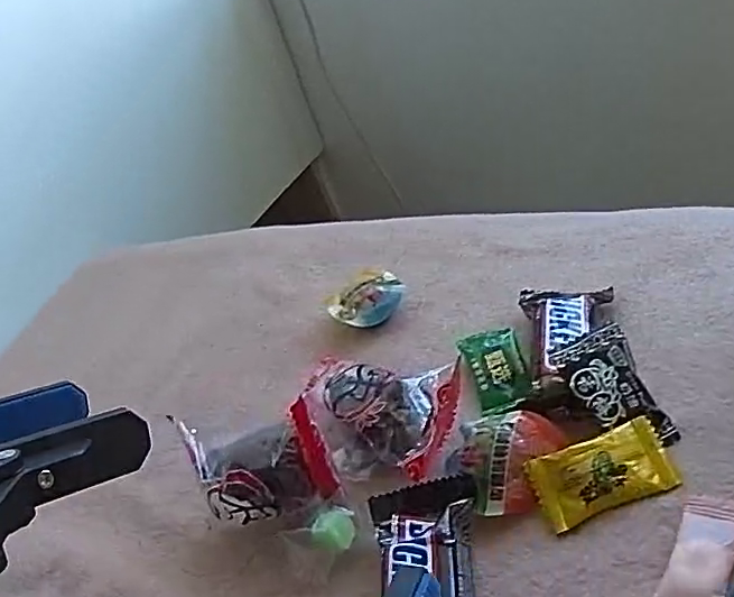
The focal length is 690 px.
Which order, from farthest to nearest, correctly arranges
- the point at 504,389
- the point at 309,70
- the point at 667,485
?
the point at 309,70, the point at 504,389, the point at 667,485

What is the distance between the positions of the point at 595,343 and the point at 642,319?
51 mm

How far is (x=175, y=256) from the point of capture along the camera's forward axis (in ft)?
1.690

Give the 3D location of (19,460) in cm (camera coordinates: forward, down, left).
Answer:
(16.9, 3.8, 9.8)

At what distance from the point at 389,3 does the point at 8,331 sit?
522mm

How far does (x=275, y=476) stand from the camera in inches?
9.55

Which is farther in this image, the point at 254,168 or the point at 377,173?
the point at 377,173

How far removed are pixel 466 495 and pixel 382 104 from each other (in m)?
0.690

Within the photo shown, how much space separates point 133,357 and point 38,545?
138 millimetres

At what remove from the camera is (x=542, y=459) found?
0.745 feet

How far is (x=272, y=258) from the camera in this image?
17.53 inches

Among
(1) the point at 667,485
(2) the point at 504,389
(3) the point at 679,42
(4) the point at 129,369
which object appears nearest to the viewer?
(1) the point at 667,485

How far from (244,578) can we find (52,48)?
0.546 metres

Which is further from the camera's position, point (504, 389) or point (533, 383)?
point (504, 389)

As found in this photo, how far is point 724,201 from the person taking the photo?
27.72 inches

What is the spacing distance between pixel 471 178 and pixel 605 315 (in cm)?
58.3

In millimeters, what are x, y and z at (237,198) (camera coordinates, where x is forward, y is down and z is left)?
(822, -121, 160)

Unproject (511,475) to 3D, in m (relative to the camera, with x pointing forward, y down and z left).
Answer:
(0.229, 0.061, -0.049)

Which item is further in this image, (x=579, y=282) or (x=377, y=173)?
(x=377, y=173)

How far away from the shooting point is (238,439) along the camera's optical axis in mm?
265

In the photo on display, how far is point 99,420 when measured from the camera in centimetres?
19.1

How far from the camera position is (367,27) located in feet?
2.579

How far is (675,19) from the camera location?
611 millimetres
